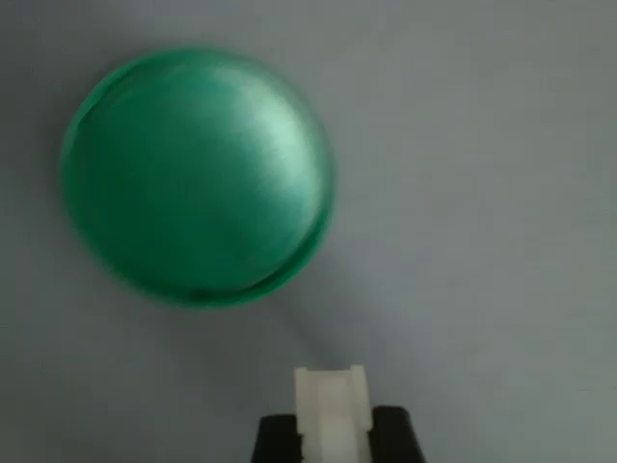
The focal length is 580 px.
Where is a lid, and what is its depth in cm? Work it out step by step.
Position in the image: (198, 169)
Edge pixels: (86, 99), (312, 250)
Span in pixels = √((312 − 86)² + (250 − 99)²) = 272 px
True span ≈ 8.8 cm
Depth = focal length × true span ÷ span in pixels = 580 × 8.8 ÷ 272 = 18.8 cm
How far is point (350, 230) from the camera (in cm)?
20.8
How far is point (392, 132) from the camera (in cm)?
20.0
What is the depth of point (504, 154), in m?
0.20
